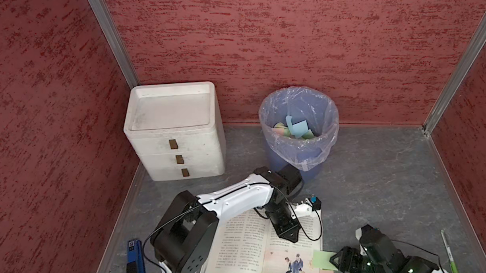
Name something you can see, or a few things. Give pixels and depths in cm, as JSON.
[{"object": "green white pen", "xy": [452, 263], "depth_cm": 86.4}, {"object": "white three-drawer cabinet", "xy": [177, 128], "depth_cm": 87.9}, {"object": "discarded sticky notes in bin", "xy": [299, 129], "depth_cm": 103.1}]
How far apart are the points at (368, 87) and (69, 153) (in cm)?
99.9
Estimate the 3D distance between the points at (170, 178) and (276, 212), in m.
0.480
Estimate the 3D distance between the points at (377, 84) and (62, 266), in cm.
115.5
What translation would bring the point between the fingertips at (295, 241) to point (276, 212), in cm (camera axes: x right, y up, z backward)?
-5.4, 10.5, 9.5
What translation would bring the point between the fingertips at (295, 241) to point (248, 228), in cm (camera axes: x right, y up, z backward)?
-14.2, 2.4, -5.7
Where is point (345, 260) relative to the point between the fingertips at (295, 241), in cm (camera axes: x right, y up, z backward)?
12.8, -2.1, 8.6
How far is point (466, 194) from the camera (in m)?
1.032
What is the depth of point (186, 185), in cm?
103.1
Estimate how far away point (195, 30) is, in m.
0.940
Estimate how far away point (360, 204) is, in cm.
100.0
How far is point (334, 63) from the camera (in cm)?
103.5
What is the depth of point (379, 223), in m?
0.951
